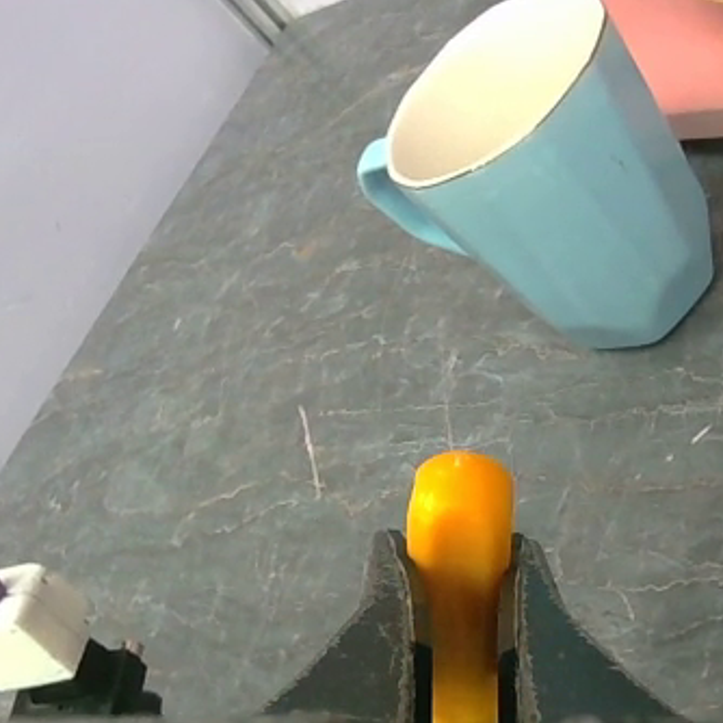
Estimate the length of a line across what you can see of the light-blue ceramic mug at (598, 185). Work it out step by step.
Physical size ≈ 12.1 cm
Edges: (435, 59), (710, 273)
Size in the image = √((710 - 435)² + (273 - 59)²) = 348 px
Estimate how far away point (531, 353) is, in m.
0.36
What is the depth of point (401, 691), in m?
0.09
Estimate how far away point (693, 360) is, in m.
0.31
